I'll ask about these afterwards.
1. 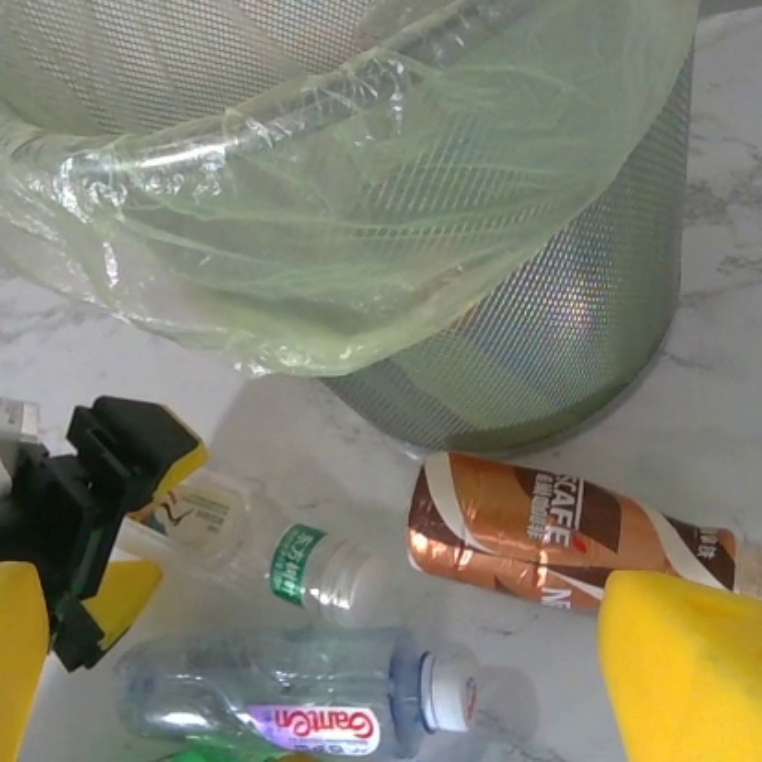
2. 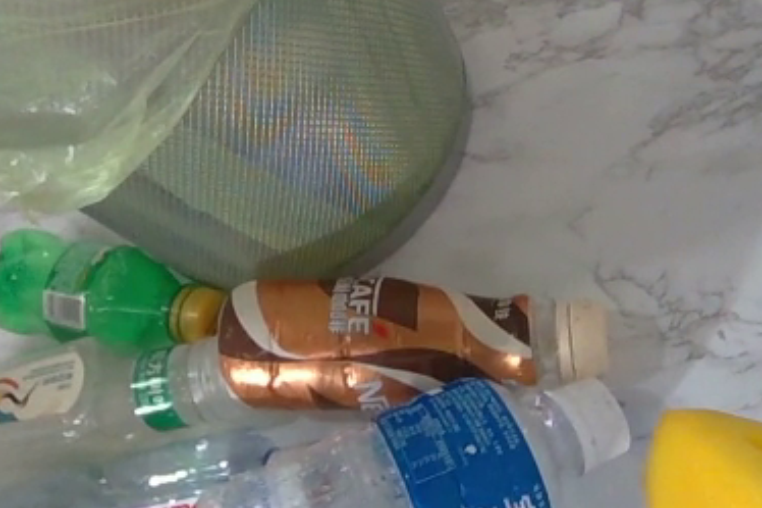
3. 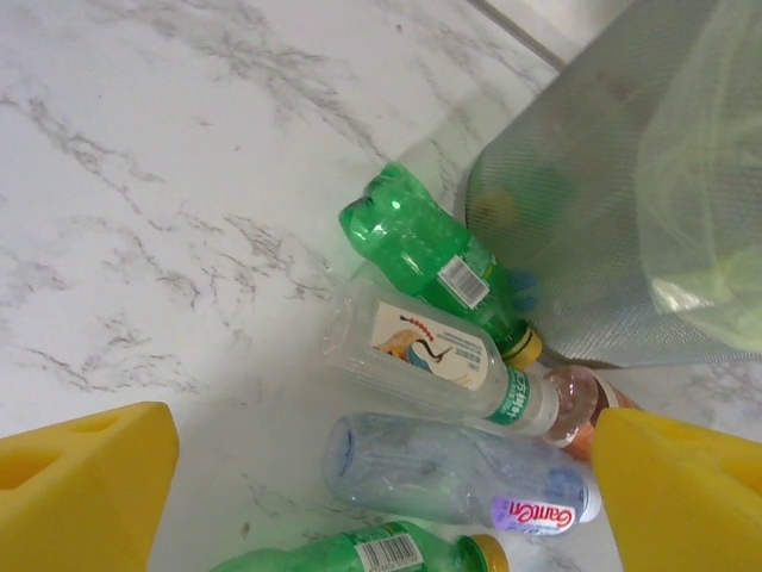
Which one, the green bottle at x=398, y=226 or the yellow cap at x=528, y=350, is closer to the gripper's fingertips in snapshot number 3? The green bottle
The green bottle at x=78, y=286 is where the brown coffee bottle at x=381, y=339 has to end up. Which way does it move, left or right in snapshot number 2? Left
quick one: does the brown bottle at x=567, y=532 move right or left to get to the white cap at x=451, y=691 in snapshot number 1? Left
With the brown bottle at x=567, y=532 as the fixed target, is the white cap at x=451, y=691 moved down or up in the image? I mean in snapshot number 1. Up
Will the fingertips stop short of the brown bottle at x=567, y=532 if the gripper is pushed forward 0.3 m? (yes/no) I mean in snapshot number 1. No
